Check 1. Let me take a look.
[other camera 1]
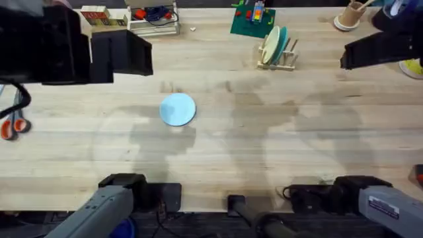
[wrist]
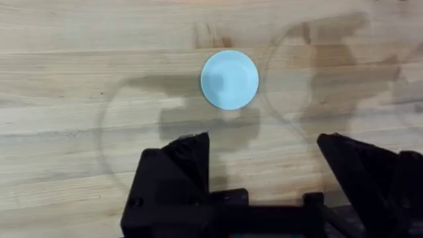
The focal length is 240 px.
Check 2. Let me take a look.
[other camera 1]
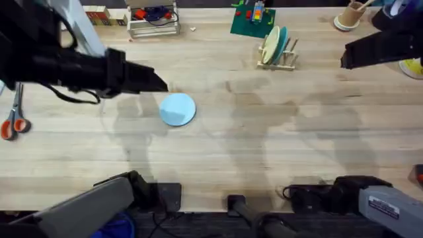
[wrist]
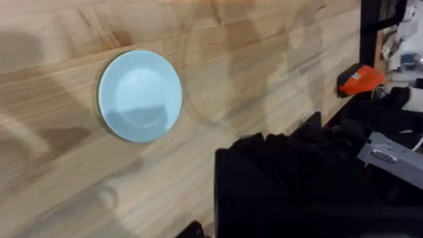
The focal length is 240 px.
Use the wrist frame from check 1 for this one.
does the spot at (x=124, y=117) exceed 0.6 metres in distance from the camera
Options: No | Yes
No
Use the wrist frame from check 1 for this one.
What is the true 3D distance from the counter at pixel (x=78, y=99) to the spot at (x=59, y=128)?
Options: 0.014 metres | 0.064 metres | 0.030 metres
0.064 metres
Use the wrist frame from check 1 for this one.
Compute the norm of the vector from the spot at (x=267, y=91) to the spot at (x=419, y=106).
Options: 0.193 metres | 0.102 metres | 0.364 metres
0.364 metres
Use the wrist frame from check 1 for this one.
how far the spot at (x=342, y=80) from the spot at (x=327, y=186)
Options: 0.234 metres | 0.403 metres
0.234 metres
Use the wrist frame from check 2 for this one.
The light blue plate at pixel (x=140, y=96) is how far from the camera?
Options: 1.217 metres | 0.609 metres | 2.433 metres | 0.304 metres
0.304 metres
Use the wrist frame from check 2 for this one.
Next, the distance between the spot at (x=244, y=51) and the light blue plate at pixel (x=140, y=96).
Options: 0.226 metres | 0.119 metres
0.226 metres
